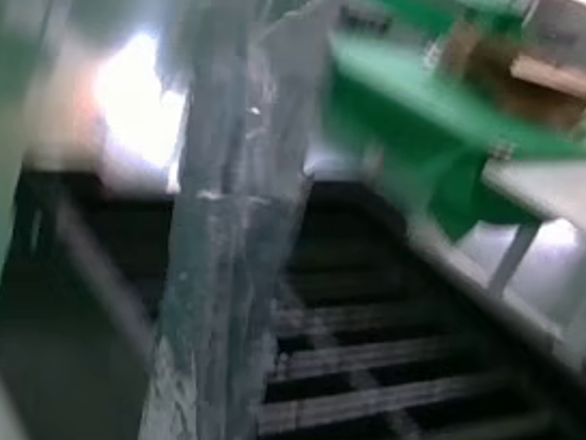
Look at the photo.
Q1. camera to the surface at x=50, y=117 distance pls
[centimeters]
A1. Approximately 291.1 cm.

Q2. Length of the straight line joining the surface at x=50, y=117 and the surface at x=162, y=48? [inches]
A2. Just about 50.1 in.

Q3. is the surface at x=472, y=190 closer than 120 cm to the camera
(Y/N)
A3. N

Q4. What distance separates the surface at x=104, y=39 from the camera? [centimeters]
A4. Looks like 386.9 cm.

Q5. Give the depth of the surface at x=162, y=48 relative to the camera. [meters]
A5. The depth is 4.071 m.

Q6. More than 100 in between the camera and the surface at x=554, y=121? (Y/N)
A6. N

